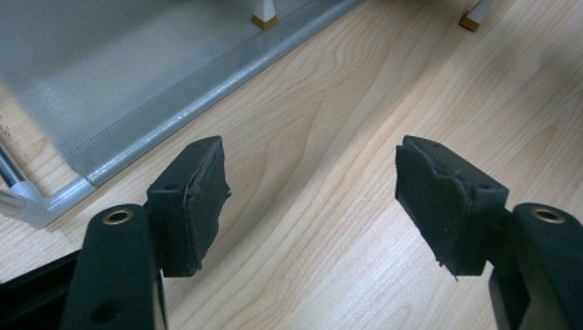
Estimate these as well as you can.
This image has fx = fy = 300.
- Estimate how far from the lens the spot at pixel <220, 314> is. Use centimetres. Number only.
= 16.4
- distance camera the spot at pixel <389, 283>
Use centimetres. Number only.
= 18.1
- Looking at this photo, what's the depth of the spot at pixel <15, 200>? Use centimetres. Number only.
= 14.3
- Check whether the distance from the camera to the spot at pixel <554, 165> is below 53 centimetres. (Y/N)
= Y
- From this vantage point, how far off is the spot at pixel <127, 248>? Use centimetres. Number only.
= 6.2
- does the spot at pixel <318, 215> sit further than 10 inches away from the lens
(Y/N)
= N
